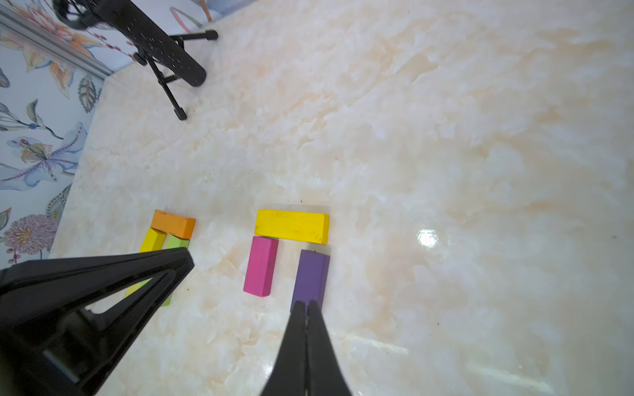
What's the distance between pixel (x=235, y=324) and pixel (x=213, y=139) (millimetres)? Roughly 264 millimetres
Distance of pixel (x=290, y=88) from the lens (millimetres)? Roughly 326 millimetres
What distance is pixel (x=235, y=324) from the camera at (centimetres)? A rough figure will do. Roughly 27 centimetres
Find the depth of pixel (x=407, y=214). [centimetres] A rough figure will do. Roughly 22 centimetres
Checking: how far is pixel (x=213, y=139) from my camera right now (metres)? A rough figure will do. Roughly 0.37 metres
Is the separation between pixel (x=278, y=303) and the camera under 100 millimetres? No
